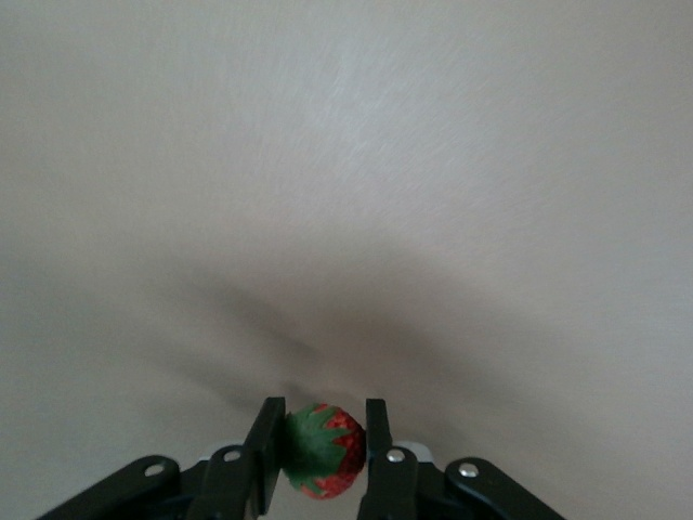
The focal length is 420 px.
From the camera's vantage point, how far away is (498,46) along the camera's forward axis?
0.162 meters

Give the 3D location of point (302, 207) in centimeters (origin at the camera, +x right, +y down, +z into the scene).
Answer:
(-1.9, -2.4, 17.3)

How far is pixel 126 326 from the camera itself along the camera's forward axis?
18.3 centimetres

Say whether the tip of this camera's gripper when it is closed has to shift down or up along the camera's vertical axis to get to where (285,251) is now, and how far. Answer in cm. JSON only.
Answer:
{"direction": "up", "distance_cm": 6.8}

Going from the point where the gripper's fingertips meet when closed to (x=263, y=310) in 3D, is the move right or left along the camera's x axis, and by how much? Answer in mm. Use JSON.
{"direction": "left", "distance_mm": 26}

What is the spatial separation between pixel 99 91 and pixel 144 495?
0.507 feet

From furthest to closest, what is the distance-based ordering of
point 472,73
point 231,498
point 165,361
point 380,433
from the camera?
point 165,361 > point 472,73 > point 380,433 > point 231,498

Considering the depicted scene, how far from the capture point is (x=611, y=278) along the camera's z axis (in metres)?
0.172

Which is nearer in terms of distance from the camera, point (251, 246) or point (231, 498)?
point (231, 498)

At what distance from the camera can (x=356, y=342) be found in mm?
179

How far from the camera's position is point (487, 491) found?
100mm

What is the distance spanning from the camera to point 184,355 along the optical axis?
18.3 cm

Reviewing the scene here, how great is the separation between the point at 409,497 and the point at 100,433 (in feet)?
0.530

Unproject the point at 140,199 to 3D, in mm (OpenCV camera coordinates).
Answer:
(-88, -27, 175)

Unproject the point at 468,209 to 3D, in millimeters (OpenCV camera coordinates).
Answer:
(48, -22, 171)

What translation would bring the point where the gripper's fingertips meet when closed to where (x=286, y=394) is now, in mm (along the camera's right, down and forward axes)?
(-17, -5, 19)

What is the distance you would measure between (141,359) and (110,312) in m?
0.024

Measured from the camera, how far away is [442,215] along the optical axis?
17.1cm

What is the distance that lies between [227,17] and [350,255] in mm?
106

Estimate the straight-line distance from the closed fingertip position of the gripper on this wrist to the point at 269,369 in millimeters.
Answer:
35

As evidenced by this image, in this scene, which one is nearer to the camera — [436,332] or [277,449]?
[277,449]

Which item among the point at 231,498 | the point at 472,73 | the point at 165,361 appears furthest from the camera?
the point at 165,361

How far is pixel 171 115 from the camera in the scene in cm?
17.0

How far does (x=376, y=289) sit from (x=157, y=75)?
0.410 ft

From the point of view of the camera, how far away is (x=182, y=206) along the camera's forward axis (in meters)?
0.175

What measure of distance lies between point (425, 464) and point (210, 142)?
14.3 centimetres
